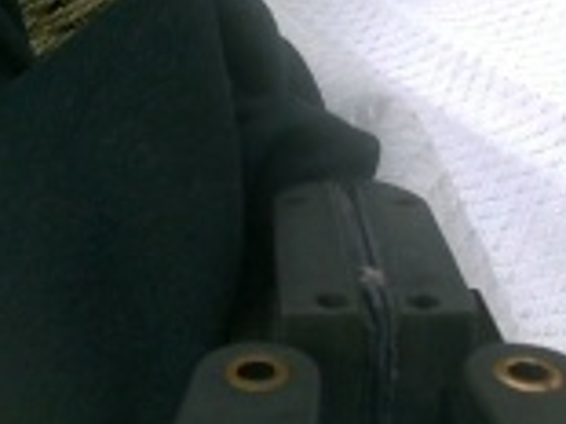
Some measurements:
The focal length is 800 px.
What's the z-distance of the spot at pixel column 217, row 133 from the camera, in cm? That's 12.4 cm.
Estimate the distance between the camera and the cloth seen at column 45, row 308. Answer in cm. 11.1 cm from the camera.
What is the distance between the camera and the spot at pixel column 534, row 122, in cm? The spot at pixel column 534, row 122 sits about 23.3 cm away.
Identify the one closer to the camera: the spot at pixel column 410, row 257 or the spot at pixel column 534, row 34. Going with the spot at pixel column 410, row 257.
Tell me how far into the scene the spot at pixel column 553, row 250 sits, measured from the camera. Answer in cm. Its depth is about 20.4 cm.
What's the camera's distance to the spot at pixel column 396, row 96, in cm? It's roughly 25.4 cm from the lens.
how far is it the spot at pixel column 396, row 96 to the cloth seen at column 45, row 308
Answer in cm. They're about 16.7 cm apart.
